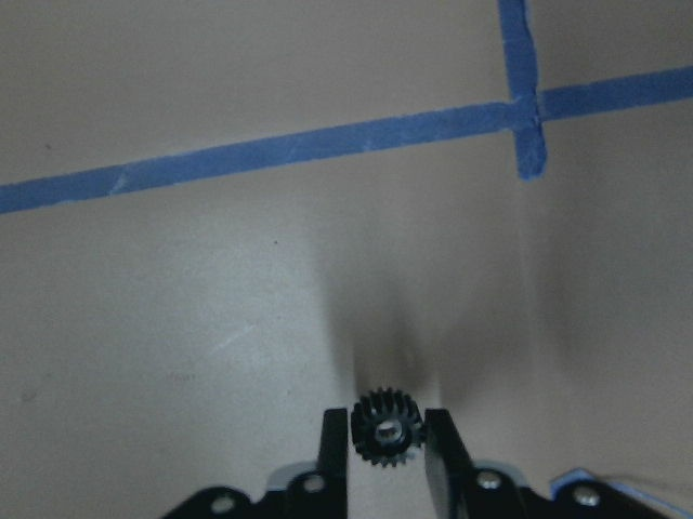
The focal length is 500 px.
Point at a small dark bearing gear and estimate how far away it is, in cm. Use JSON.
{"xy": [386, 418], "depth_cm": 14.6}
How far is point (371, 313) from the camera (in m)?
0.175
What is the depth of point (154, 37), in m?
0.172
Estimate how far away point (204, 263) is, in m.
0.178
